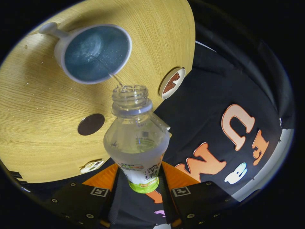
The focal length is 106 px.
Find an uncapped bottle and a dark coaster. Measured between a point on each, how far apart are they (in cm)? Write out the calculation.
Uncapped bottle: at (136, 139), depth: about 8.0 cm
Dark coaster: at (91, 124), depth: about 35.4 cm
Difference in the image plane: about 18.1 cm
Depth difference = 35.4 - 8.0 = 27.4 cm
Total distance = sqrt(difference in the image plane^2 + depth difference^2) = sqrt(18.1^2 + 27.4^2) = 32.8 cm
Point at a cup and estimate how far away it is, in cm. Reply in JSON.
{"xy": [93, 52], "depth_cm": 13.7}
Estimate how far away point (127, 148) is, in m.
0.079
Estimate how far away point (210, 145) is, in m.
0.545
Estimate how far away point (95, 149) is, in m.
0.514
